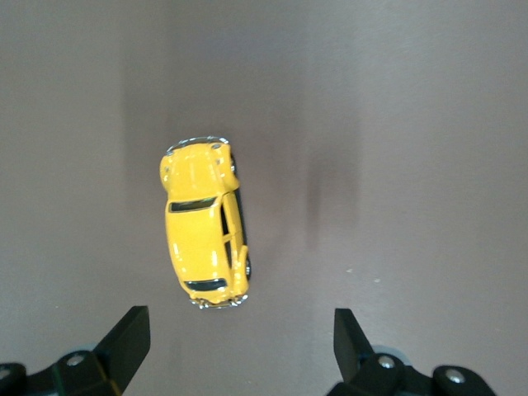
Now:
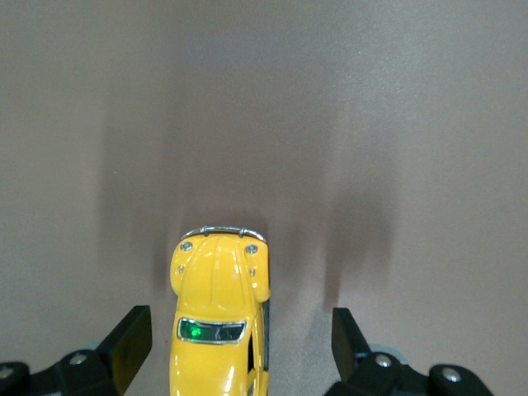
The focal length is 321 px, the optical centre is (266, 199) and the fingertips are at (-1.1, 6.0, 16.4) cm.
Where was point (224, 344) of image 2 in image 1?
[201, 210]
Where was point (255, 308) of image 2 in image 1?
[224, 187]
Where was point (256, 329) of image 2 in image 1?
[227, 204]
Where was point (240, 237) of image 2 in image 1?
[209, 142]
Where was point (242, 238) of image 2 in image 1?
[210, 143]
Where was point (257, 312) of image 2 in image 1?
[227, 193]
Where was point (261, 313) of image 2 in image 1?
[232, 197]
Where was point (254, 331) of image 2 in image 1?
[225, 204]
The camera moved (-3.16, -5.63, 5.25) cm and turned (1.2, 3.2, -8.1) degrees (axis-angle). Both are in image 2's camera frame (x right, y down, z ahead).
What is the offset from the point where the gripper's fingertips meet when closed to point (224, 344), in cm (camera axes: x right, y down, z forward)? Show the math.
Same point in image 1: (201, 210)
Lens distortion: small
Corrected for the turn = (201, 210) rotated by (-1.2, -3.2, 8.1) degrees = (181, 206)
Disparity in y = 206 − 344 = -138 px
Pixels from centre = 206 − 199 = 7 px
Depth = (focal length × move down − pixels from centre × move ahead) ÷ disparity = (321 × (-5.63) − 7 × 5.25) ÷ (-138) = (-1807.23 − 36.75) ÷ (-138) = -1843.98 ÷ (-138) = 13.4 cm
Right of the camera = (x − centre x) × depth ÷ focal length = (224 − 266) × 13.4 ÷ 321 = -1.8 cm
Down from the camera = (y − centre y) × depth ÷ focal length = (344 − 199) × 13.4 ÷ 321 = 6.1 cm
From the fingertips = (right, down, depth) − fingertips = (-1.8, 6.1, 13.4) − (-1.1, 6.0, 16.4) = (-0.7, 0.1, -3.0) cm
Would the fingertips close on that exact spot? maybe
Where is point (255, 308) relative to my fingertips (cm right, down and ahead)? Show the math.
Same point in image 1: (224, 187)
Lens distortion: small
Corrected for the turn = (224, 187) rotated by (-1.2, -3.2, 8.1) degrees = (207, 187)
Disparity in y = 187 − 308 = -121 px
Pixels from centre = 187 − 199 = -12 px
Depth = (focal length × move down − pixels from centre × move ahead) ÷ disparity = (321 × (-5.63) − (-12) × 5.25) ÷ (-121) = (-1807.23 − (-63)) ÷ (-121) = -1744.23 ÷ (-121) = 14.4 cm
Right of the camera = (x − centre x) × depth ÷ focal length = (255 − 266) × 14.4 ÷ 321 = -0.5 cm
Down from the camera = (y − centre y) × depth ÷ focal length = (308 − 199) × 14.4 ÷ 321 = 4.9 cm
From the fingertips = (right, down, depth) − fingertips = (-0.5, 4.9, 14.4) − (-1.1, 6.0, 16.4) = (0.6, -1.1, -2.0) cm
Would the fingertips close on that exact spot? maybe
